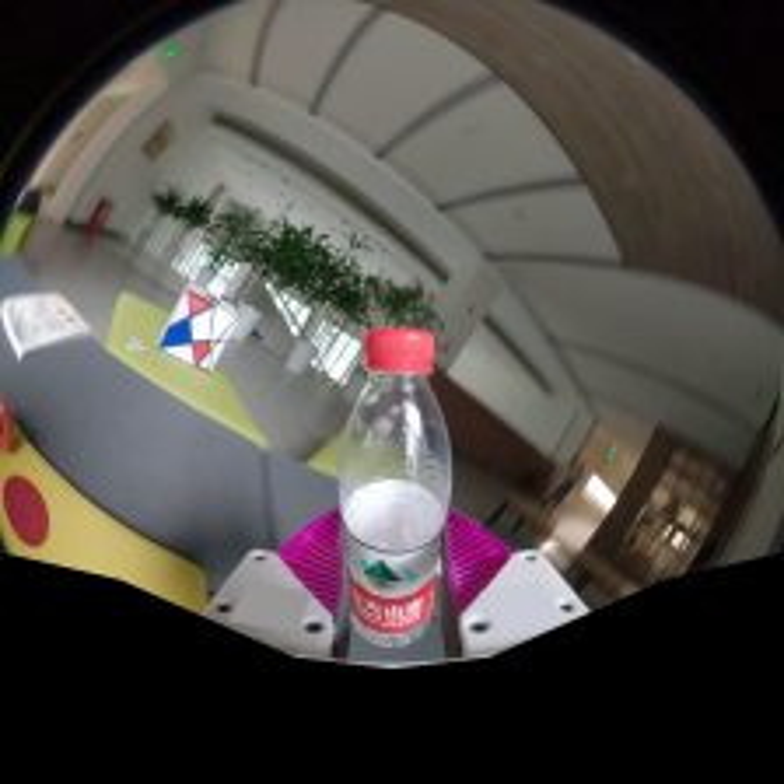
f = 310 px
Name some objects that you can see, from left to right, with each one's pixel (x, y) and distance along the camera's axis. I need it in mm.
- green potted plant: [194, 215], 4211 mm
- yellow-green bench: [327, 460], 935 mm

